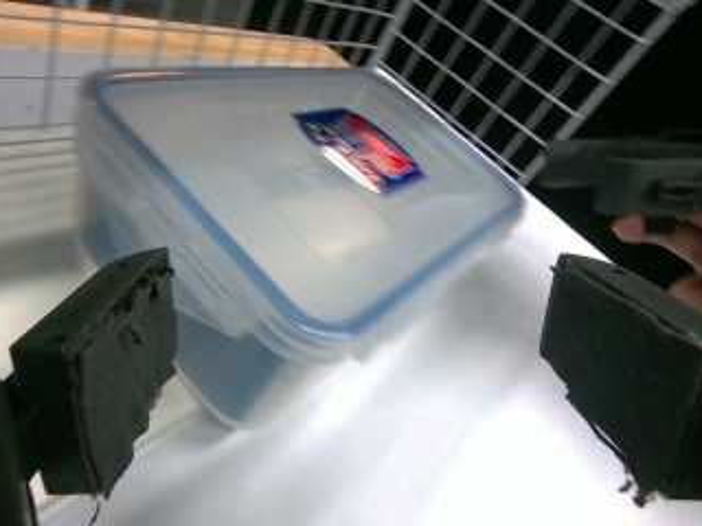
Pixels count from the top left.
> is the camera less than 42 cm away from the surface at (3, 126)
yes
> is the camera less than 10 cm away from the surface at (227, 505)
no
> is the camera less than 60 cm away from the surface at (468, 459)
yes
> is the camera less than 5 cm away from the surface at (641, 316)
no
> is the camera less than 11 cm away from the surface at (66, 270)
no
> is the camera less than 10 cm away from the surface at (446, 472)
no
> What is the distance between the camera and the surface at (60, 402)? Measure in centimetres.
Maybe 6.1 cm.
